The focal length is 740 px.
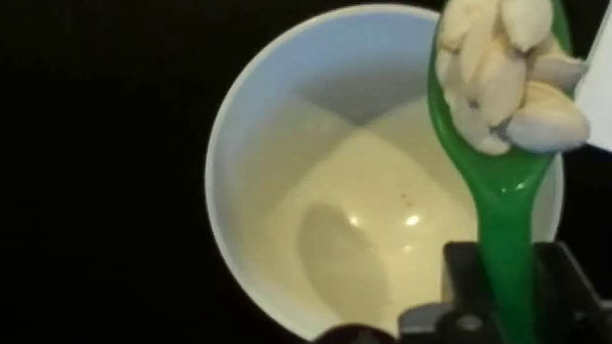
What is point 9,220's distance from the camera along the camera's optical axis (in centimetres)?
32.6

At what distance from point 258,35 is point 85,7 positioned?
0.232 ft

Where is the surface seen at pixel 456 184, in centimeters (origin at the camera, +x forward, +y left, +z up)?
(27.7, -5.8, -0.5)

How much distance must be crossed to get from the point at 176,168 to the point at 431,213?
10.8cm

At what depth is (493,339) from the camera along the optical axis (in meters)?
0.119

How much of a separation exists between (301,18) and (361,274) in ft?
0.340

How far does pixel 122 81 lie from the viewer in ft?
1.019

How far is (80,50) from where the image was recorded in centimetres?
31.2

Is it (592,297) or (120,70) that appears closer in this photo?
(592,297)

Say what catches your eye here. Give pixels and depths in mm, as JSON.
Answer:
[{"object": "bowl", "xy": [293, 161], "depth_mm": 271}]

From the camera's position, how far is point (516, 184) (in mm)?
149

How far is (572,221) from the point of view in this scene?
11.19 inches

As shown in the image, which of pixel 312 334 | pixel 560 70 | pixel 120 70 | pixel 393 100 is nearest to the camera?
pixel 560 70

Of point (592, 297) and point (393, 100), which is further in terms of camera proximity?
point (393, 100)

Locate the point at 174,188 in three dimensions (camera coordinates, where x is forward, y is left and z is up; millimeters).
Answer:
(313, 54, -7)

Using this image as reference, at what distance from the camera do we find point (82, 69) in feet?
1.026

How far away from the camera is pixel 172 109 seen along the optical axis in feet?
1.013

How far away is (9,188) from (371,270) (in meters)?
0.159
